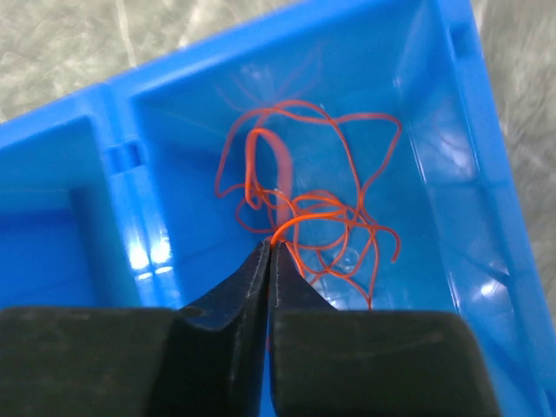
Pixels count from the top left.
Query: Distance the end effector must still advance to draw even with the blue bin at (74, 215)?
[A] 96 millimetres
[B] 422 millimetres
[C] 202 millimetres
Result: A
Query: Do we move right or left to line up with the blue bin at (74, 215)?
[A] right
[B] left
Result: B
